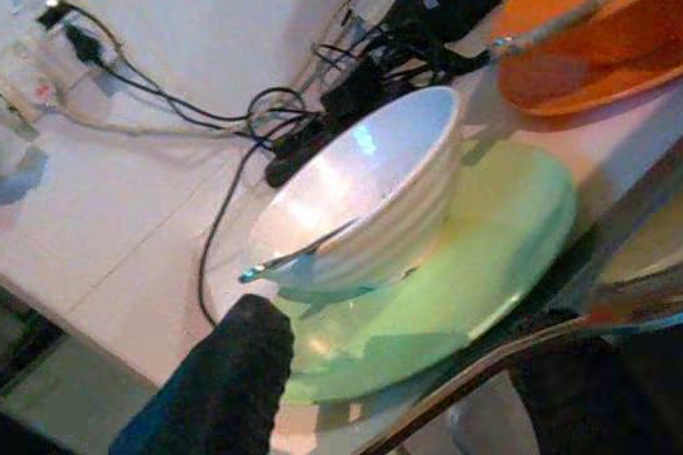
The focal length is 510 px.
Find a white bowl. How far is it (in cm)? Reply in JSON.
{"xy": [386, 174], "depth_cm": 34.5}
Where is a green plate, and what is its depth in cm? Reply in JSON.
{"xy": [363, 340], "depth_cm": 29.0}
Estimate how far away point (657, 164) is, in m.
0.24
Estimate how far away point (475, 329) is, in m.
0.22
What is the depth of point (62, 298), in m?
0.73
